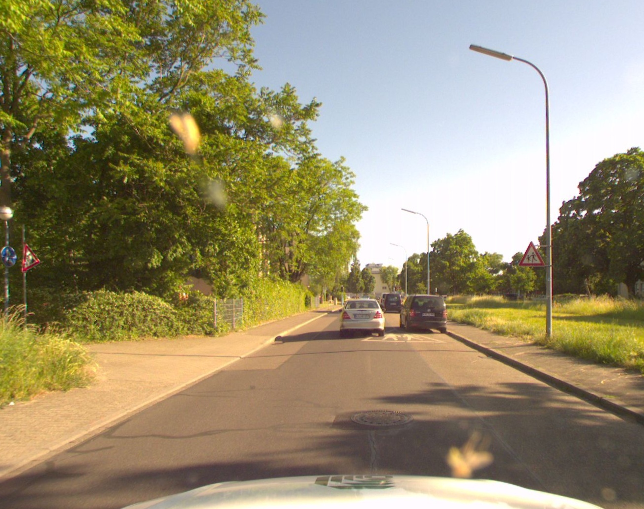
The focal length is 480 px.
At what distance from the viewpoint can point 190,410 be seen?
21.8 feet

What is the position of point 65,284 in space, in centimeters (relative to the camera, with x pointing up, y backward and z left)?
(-100, -1602, 833)

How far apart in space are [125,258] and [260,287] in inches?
363

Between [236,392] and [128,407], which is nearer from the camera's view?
[128,407]

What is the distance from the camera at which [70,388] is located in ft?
26.7

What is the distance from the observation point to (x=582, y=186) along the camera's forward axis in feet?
164

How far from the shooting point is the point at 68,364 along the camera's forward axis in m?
8.51

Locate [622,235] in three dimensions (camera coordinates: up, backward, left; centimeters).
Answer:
(170, -4266, -2773)

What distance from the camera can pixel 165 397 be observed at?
312 inches

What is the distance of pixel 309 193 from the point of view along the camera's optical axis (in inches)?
692

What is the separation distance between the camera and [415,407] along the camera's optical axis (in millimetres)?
6369

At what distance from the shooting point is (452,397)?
7088mm

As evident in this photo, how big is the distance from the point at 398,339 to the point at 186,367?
853cm

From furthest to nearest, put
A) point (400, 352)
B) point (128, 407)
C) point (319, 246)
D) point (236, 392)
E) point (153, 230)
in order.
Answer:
point (319, 246) → point (153, 230) → point (400, 352) → point (236, 392) → point (128, 407)

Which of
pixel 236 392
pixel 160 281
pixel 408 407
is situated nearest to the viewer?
pixel 408 407

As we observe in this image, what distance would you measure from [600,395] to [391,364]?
4.55m

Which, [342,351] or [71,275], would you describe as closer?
[342,351]

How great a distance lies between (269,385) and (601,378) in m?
6.07

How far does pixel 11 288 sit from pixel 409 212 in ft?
105

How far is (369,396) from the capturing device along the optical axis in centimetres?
709

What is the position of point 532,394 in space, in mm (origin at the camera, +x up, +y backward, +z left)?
(-2210, -7285, -3370)

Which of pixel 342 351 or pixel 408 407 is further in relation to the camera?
pixel 342 351

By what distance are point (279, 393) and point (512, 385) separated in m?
4.08
